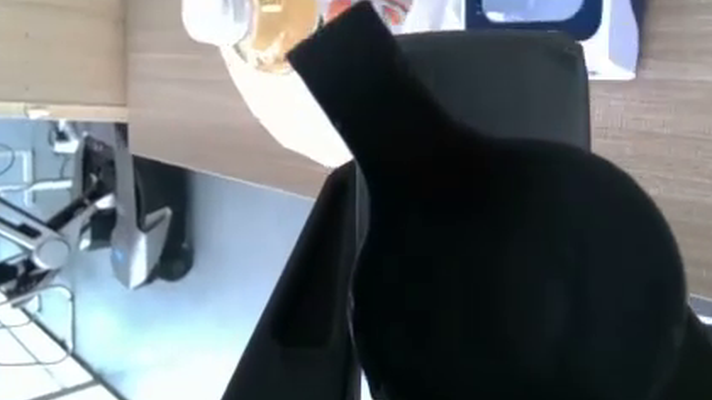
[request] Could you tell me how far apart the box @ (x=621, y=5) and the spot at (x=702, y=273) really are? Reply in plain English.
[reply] About 15.7 cm apart.
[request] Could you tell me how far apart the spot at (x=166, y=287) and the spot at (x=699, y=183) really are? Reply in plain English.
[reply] About 218.6 cm apart.
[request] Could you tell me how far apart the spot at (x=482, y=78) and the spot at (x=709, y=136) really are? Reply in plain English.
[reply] About 26.9 cm apart.
